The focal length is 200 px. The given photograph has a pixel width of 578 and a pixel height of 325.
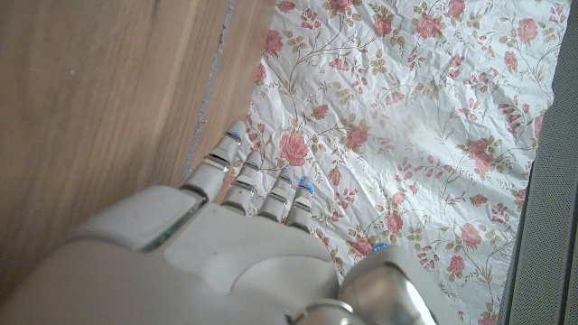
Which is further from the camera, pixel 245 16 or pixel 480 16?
pixel 480 16

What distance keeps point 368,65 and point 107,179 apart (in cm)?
59.4

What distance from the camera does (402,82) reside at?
21.87 inches

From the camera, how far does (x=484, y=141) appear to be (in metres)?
0.568

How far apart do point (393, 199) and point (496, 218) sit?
31.6cm

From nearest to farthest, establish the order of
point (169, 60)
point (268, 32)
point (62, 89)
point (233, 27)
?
point (62, 89)
point (169, 60)
point (233, 27)
point (268, 32)

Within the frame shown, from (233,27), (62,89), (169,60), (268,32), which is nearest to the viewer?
(62,89)

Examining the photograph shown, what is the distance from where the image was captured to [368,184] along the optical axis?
551 mm

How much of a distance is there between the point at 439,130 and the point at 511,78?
23.4cm

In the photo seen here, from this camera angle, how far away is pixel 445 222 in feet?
1.851

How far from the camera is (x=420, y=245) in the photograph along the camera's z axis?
0.554m

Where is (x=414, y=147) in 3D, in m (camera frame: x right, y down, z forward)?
(0.337, -0.057, 0.560)

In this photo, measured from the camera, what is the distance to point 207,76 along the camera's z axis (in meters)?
0.246

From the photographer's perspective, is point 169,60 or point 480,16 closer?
point 169,60

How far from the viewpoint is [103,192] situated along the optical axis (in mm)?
135

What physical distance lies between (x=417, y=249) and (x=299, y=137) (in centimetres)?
43.0

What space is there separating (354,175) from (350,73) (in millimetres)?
255

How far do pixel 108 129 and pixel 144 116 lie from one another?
3.2 cm

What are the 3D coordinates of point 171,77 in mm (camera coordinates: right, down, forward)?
(-106, -75, 177)

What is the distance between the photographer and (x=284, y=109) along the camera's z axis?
547 millimetres

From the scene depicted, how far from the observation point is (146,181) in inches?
6.99

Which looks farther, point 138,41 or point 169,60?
point 169,60

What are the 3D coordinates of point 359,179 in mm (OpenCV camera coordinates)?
(184, 24, 550)
